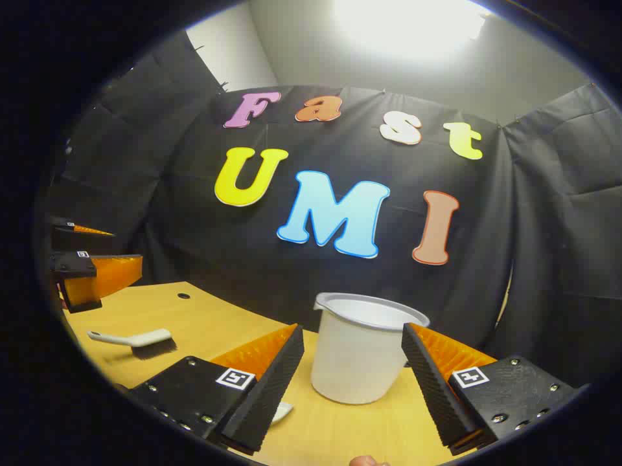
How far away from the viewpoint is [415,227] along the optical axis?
678mm

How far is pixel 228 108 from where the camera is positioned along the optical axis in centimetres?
98.0

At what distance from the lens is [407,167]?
72.2cm

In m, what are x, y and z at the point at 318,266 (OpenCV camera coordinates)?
(0.024, 0.137, 0.731)

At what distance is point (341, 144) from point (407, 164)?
29.7 cm

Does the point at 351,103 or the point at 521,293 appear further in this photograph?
the point at 351,103

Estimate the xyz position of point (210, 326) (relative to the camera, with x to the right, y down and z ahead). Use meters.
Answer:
(-0.320, 0.307, 0.514)

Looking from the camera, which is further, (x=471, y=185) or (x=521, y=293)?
(x=471, y=185)

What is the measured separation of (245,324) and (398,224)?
0.659 meters

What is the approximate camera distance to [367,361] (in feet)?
0.810

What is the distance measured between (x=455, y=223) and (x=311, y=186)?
0.578m

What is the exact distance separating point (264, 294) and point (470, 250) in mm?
813

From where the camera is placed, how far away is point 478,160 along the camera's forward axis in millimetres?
645

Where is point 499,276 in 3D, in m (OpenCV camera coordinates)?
(0.718, 0.192, 0.541)

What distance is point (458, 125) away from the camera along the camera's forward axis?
697 millimetres

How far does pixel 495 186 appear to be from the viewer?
0.602 metres

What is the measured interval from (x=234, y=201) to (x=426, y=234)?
0.790m

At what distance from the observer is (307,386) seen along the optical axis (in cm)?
34.0

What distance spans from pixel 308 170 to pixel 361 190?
24.1 cm

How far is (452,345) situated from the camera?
3.36 inches
